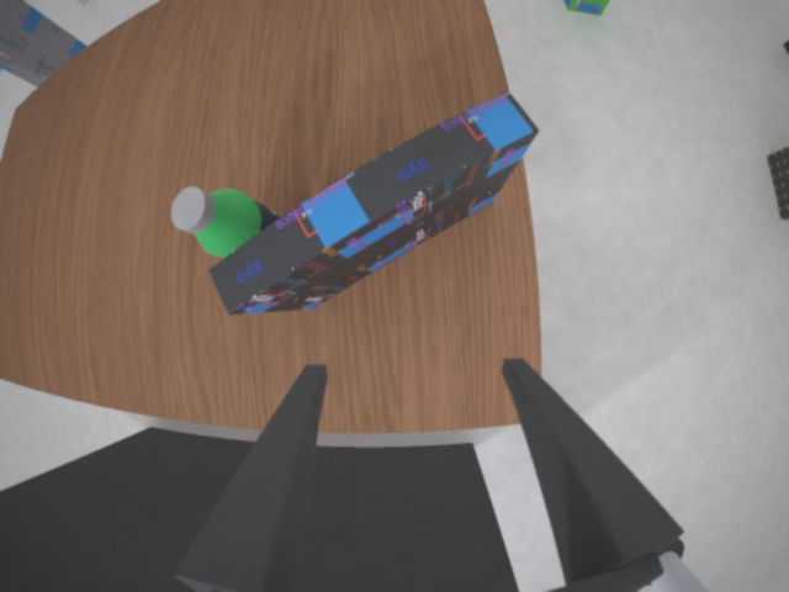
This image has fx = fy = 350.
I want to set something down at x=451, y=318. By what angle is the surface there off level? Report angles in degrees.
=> approx. 0 deg
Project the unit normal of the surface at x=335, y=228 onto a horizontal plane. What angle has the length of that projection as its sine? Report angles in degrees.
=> approx. 0 deg
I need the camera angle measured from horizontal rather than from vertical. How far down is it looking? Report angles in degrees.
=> approx. 85 deg
